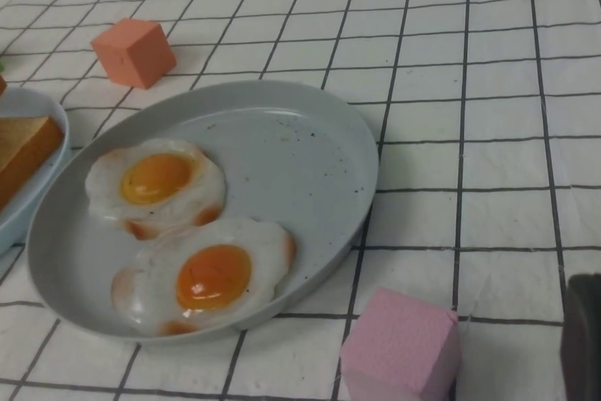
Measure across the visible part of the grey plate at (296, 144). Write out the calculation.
True size ≈ 18.1 cm
Opposite edges: (31, 279), (377, 151)
Size in pixels = sqrt((377 - 31)^2 + (279 - 151)^2) = 369 px
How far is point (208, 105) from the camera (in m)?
0.386
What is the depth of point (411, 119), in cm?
36.3
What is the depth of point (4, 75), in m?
0.472
